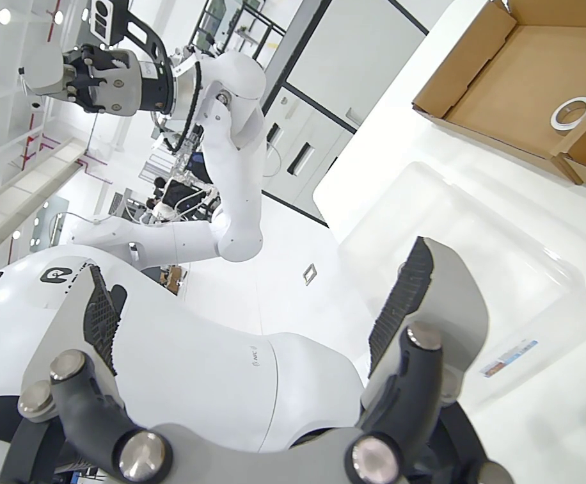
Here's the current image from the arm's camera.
The camera sees the point at (29, 196) at a depth of 430.5 cm.
The camera sees the point at (15, 40) at a depth of 355.5 cm.
The camera sees the point at (190, 453) at a depth of 5.6 cm.
The camera sees the point at (404, 420) at a depth of 6.2 cm.
The camera sees the point at (101, 9) at a depth of 34.1 cm.
The camera sees the point at (98, 342) at a depth of 8.5 cm.
The point at (182, 250) has a depth from the camera of 53.6 cm.
